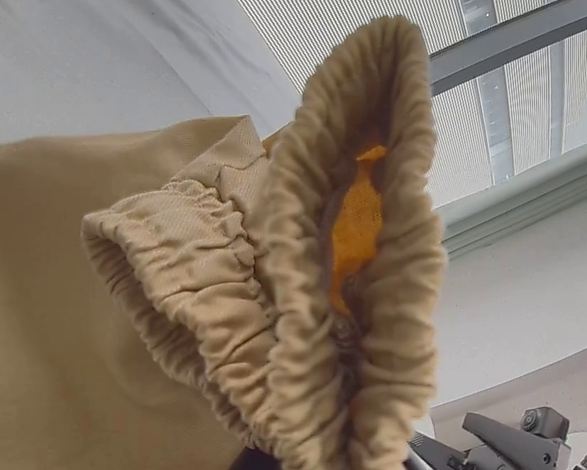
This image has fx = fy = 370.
The depth of pixel (495, 366) is 1.68 meters.
From the viewpoint of this photo, pixel (582, 60) is 1.25 meters away.
Comparing how far pixel (500, 24) and pixel (473, 268) are from the camera, the farther is pixel (473, 268).
The depth gap between pixel (117, 17) and the farther pixel (576, 401) is 1.52 meters.
distance from pixel (473, 268) to pixel (500, 24) is roughly 1.28 meters
A straight line from pixel (582, 60) to pixel (576, 401) would be 2.04 meters long.
